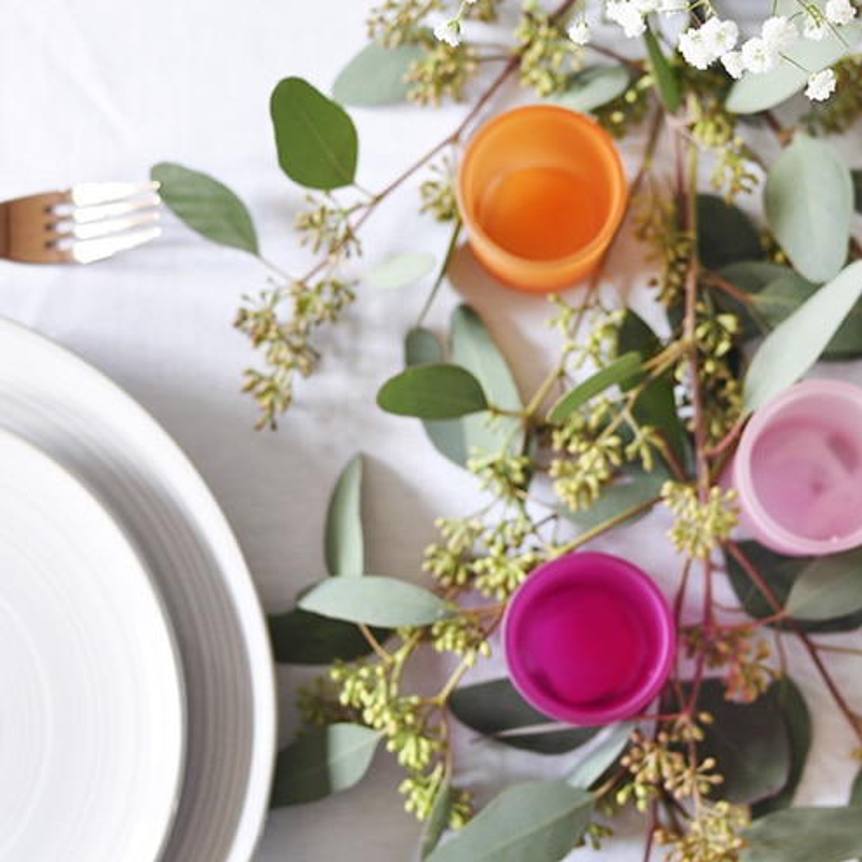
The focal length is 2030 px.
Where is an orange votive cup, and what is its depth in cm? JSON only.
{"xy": [540, 195], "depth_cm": 70.7}
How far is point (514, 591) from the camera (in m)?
0.660
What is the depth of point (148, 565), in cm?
66.0
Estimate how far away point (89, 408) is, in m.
0.660
